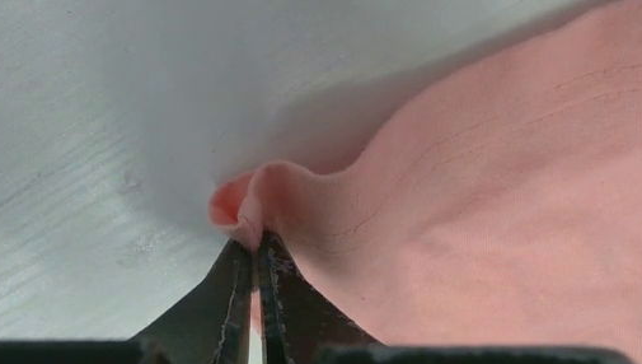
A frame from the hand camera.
The straight-line distance between the surface at [97, 119] and the surface at [65, 140] is 1 cm.
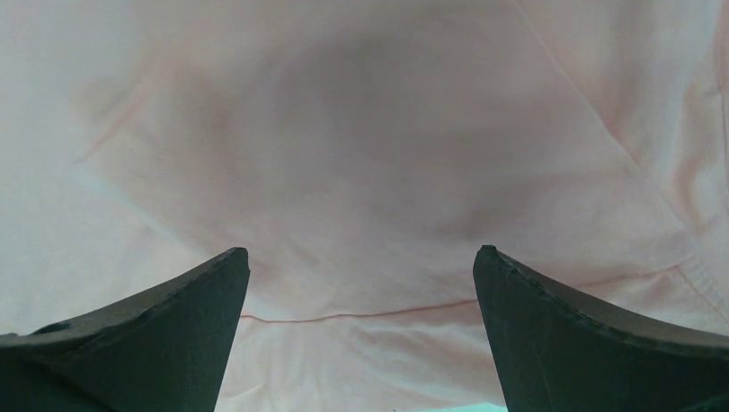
The straight-line distance between the surface at [559, 29] and the surface at [305, 374] is 21 cm.
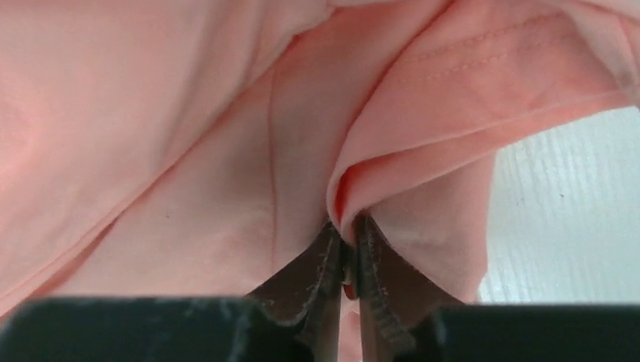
The straight-line distance between the surface at [172, 84] and the surface at [320, 249] is 7 cm.
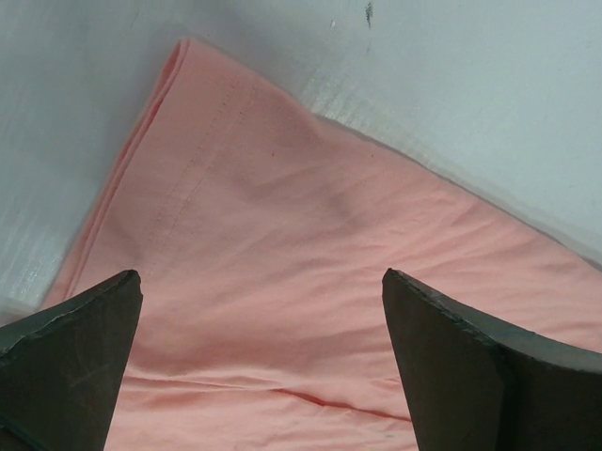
The straight-line distance between the surface at [369, 47] and the surface at [384, 250] is 9 cm.
